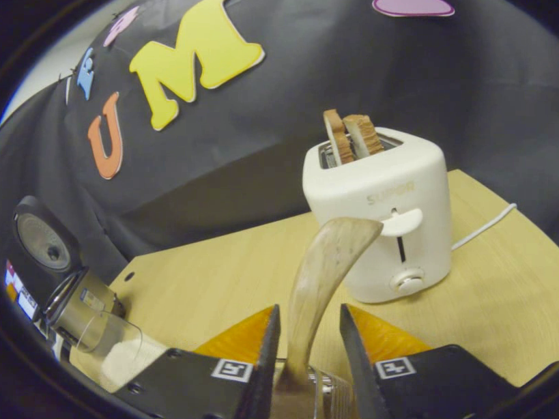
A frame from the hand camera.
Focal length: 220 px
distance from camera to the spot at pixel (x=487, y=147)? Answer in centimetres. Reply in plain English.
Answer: 26.2 centimeters, roughly.
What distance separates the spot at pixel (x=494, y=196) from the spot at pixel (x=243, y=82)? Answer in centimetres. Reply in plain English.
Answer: Estimated: 48.0 centimeters.
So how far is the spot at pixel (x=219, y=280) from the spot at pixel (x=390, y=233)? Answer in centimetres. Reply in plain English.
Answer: Around 33.3 centimeters.
